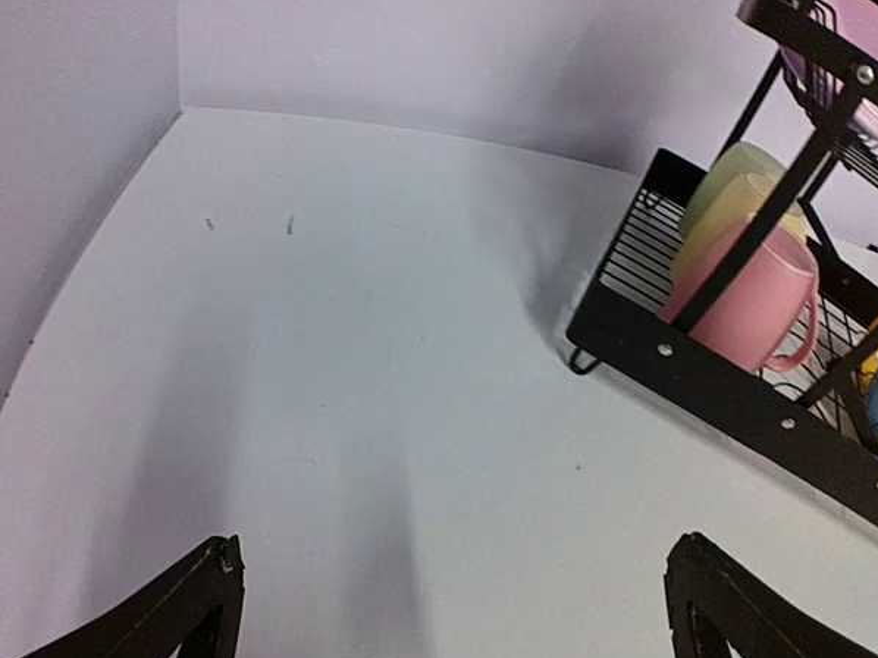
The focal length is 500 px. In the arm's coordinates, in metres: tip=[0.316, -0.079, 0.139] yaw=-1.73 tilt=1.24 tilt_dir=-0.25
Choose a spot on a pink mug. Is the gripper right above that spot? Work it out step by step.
Pink mug: at (745, 325)
Going straight down, the gripper lands at: (379, 645)
Gap right in the image ~ 0.186 m
Gap up in the image ~ 0.152 m
Image right, in the arm's axes = (cos(yaw), sin(yaw)) = (cos(-1.73), sin(-1.73)) = (-0.159, -0.987)
Image up, in the arm's axes = (-sin(yaw), cos(yaw)) = (0.987, -0.159)
Move = gap right * image right + gap up * image up = 0.186 * (-0.159, -0.987) + 0.152 * (0.987, -0.159) = (0.120, -0.208) m
Target = tip + move = (0.316, -0.079) + (0.120, -0.208) = (0.436, -0.287) m
Distance to move = sqrt(0.120**2 + (-0.208)**2) = 0.240 m
Lined up (within 0.02 m)? 0.240 >= 0.02, so no
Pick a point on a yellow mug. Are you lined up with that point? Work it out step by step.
Yellow mug: at (749, 191)
Going straight down, the gripper lands at: (379, 645)
Gap right in the image ~ 0.215 m
Gap up in the image ~ 0.251 m
Image right, in the arm's axes = (cos(yaw), sin(yaw)) = (cos(-1.73), sin(-1.73)) = (-0.159, -0.987)
Image up, in the arm's axes = (-sin(yaw), cos(yaw)) = (0.987, -0.159)
Move = gap right * image right + gap up * image up = 0.215 * (-0.159, -0.987) + 0.251 * (0.987, -0.159) = (0.214, -0.252) m
Target = tip + move = (0.316, -0.079) + (0.214, -0.252) = (0.530, -0.331) m
Distance to move = sqrt(0.214**2 + (-0.252)**2) = 0.331 m
Lined up (within 0.02 m)? 0.331 >= 0.02, so no
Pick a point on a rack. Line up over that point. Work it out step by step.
Rack: at (800, 419)
Going straight down, the gripper lands at: (379, 645)
Gap right in the image ~ 0.231 m
Gap up in the image ~ 0.103 m
Image right, in the arm's axes = (cos(yaw), sin(yaw)) = (cos(-1.73), sin(-1.73)) = (-0.159, -0.987)
Image up, in the arm's axes = (-sin(yaw), cos(yaw)) = (0.987, -0.159)
Move = gap right * image right + gap up * image up = 0.231 * (-0.159, -0.987) + 0.103 * (0.987, -0.159) = (0.065, -0.244) m
Target = tip + move = (0.316, -0.079) + (0.065, -0.244) = (0.381, -0.323) m
Distance to move = sqrt(0.065**2 + (-0.244)**2) = 0.253 m
Already lined up (within 0.02 m)? 0.253 >= 0.02, so no
